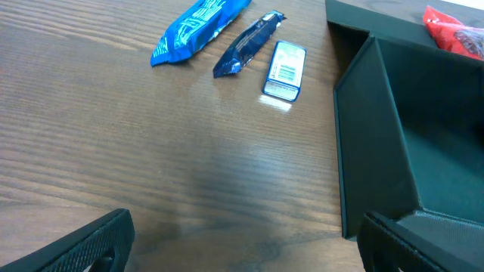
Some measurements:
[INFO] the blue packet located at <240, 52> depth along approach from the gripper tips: 21 cm
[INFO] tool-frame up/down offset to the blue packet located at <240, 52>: up 4 cm
